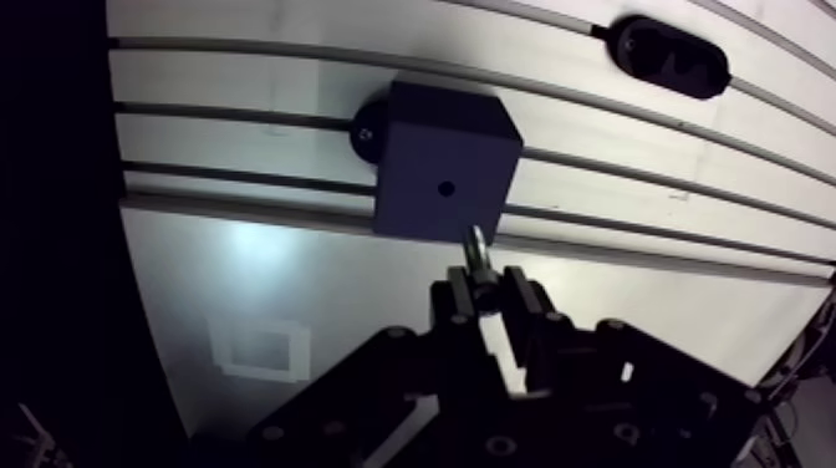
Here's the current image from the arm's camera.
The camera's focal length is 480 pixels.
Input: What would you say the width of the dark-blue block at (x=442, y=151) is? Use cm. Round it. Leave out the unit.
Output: 7
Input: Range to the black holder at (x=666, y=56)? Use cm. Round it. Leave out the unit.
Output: 25
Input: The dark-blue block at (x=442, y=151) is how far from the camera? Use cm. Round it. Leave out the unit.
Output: 26
